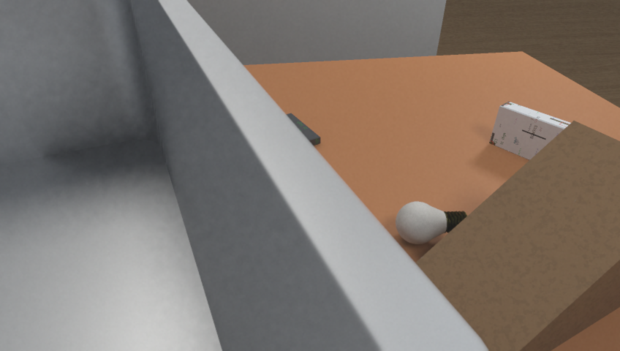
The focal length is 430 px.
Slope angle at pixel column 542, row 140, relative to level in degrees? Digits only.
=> 90
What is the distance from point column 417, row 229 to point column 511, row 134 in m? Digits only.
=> 0.161
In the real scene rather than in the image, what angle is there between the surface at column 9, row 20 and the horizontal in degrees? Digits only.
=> 90
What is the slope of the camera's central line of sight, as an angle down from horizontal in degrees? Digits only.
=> 35
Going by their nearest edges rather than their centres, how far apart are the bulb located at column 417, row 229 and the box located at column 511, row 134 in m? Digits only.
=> 0.122
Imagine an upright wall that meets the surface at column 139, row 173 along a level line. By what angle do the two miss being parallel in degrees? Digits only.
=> 90
